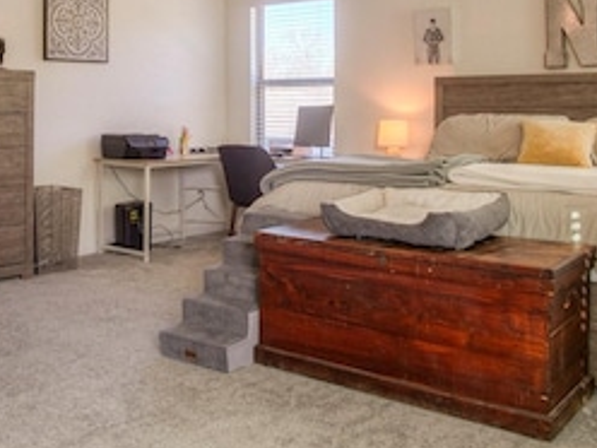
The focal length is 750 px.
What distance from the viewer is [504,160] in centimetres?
509

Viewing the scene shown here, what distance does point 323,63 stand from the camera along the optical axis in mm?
6613

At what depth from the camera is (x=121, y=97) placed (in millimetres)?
6102

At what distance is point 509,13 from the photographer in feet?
18.4

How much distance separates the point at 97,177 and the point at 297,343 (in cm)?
320

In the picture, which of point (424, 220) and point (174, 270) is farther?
point (174, 270)

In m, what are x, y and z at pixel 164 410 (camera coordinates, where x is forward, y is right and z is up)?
(2.93, -0.51, -0.69)

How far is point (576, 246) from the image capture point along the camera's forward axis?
312cm

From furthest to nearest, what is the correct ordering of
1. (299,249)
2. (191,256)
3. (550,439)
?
(191,256) > (299,249) > (550,439)

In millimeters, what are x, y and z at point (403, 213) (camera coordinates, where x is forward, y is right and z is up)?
(3186, 422, 58)

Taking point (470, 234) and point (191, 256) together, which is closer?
point (470, 234)

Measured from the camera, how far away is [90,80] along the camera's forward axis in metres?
5.82

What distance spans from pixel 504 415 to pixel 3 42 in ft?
13.5

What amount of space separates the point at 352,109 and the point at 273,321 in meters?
3.39

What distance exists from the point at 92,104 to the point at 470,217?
3.79m

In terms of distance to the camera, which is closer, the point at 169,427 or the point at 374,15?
the point at 169,427

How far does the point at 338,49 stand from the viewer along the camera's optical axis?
6.45 meters

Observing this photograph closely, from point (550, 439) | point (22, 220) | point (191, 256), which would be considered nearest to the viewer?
point (550, 439)

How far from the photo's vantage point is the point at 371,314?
3106mm

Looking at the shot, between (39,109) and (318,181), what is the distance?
2604mm

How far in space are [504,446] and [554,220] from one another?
40.9 inches

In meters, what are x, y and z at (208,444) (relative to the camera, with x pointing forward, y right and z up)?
(2.65, -0.32, -0.73)

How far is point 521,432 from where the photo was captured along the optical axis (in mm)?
2811
